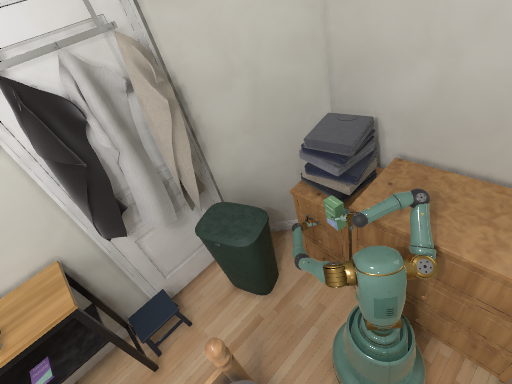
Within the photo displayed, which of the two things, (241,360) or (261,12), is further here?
(241,360)

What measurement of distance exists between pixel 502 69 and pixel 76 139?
1892mm

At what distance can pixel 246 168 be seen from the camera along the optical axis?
2120 millimetres

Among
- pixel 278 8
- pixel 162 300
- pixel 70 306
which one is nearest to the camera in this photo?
pixel 70 306

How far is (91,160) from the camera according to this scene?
1.43 meters

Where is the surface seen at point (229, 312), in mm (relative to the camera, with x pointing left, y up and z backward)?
(201, -912, -2088)

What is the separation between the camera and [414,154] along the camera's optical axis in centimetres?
155.7

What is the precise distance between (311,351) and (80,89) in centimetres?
196.4

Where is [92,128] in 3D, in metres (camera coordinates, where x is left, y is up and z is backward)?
(0.810, 0.315, -1.367)

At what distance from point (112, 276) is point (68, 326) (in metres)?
0.36

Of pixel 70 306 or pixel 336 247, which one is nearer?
pixel 70 306

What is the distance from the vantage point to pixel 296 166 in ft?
6.88

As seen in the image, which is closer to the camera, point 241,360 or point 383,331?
point 383,331

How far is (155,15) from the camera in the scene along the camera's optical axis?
4.816 ft

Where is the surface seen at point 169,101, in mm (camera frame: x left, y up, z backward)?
(489, 511, -1558)

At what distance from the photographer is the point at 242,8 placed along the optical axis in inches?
56.67

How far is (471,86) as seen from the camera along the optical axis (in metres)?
1.18

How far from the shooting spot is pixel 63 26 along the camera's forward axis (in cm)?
124.2

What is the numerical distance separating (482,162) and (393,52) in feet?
2.23

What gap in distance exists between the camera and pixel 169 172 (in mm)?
1863

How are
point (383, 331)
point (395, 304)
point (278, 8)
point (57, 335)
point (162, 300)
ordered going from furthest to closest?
1. point (162, 300)
2. point (57, 335)
3. point (278, 8)
4. point (383, 331)
5. point (395, 304)

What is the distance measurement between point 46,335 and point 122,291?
27.10 inches

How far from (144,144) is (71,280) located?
919mm
